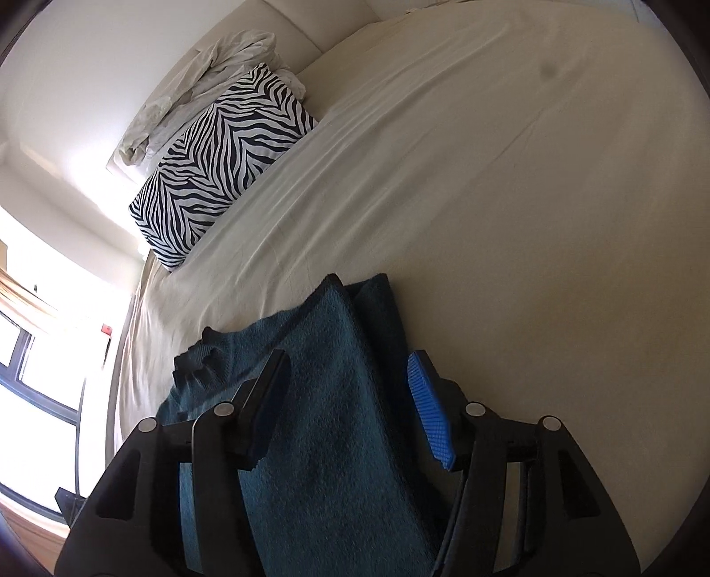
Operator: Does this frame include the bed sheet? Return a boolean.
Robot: true
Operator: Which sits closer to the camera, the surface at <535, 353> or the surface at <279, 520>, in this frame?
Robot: The surface at <535, 353>, by the look of it.
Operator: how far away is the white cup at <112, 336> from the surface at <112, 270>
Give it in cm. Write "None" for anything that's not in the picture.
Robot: None
